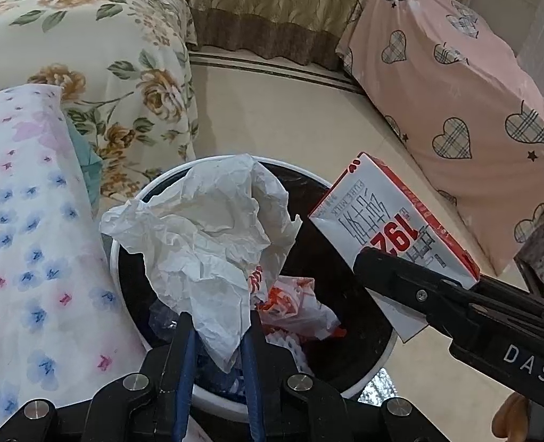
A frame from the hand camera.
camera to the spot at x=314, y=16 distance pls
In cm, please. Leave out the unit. 168.8
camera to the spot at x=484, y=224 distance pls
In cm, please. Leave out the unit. 116.1
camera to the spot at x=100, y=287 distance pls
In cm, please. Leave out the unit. 14.2
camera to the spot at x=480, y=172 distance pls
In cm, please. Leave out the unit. 113.4
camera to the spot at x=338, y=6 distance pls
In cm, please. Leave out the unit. 165.1
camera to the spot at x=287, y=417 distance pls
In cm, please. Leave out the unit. 6.8
